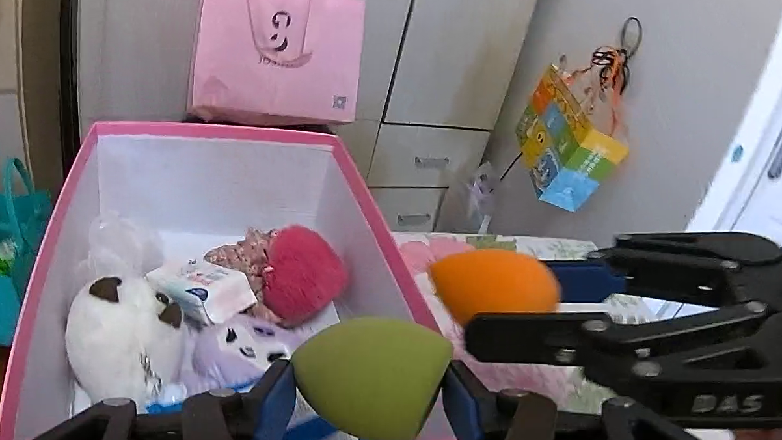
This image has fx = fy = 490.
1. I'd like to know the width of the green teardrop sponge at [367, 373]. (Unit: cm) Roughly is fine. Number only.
4
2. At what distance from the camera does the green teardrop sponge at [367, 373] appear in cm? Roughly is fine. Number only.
14
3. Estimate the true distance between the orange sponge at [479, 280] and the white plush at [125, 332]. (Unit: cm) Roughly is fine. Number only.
18
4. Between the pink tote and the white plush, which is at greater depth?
pink tote
